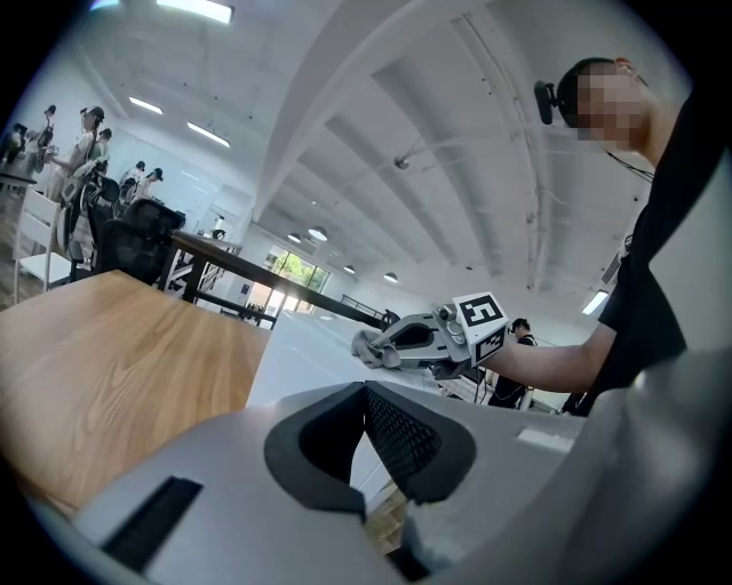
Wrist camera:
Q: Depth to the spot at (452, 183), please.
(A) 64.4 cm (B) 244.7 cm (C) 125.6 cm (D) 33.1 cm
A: B
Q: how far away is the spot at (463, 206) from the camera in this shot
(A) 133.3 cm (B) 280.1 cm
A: B
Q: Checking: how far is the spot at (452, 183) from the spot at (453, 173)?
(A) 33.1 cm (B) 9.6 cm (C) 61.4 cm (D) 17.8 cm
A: D
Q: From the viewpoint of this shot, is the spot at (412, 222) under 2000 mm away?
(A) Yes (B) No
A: B
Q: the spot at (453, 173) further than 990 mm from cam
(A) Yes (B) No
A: A
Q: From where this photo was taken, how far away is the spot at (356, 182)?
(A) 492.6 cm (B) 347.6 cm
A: B
